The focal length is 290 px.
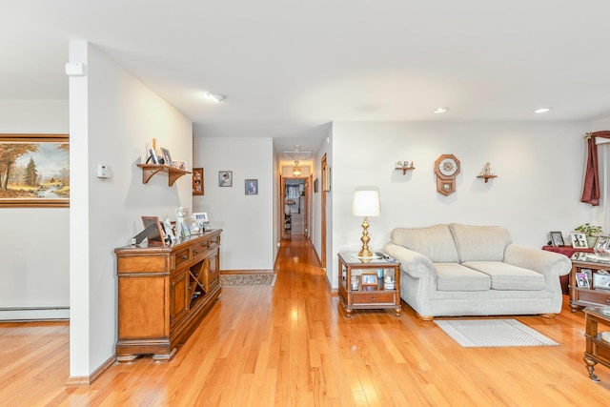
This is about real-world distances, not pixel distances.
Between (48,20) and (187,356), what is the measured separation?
2529 millimetres

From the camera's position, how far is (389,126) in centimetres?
407

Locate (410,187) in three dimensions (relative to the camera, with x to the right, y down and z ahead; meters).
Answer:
(1.46, -0.23, 4.08)

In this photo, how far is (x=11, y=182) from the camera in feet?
10.4

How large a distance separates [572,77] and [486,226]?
6.41 feet

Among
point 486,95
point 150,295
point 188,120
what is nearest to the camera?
point 150,295

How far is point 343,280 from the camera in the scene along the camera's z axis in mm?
3645

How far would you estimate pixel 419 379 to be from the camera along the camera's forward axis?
80.9 inches

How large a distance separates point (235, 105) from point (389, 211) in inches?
95.5

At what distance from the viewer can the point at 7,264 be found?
124 inches

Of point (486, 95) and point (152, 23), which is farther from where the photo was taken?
point (486, 95)

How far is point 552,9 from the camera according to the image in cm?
171

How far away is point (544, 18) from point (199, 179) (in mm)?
4719

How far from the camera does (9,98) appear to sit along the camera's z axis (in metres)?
3.13

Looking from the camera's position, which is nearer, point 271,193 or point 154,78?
point 154,78

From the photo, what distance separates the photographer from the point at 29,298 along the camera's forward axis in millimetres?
3172

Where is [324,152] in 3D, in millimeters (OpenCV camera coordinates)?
(340, -878, 5105)

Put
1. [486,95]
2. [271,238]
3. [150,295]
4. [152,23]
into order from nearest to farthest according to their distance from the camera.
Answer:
1. [152,23]
2. [150,295]
3. [486,95]
4. [271,238]

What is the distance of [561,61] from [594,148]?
8.36 feet

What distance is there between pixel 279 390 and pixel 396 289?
1812mm

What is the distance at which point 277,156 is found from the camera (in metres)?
6.96

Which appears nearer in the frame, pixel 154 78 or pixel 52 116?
pixel 154 78

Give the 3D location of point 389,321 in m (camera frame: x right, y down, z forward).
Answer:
(0.89, 1.25, 3.10)
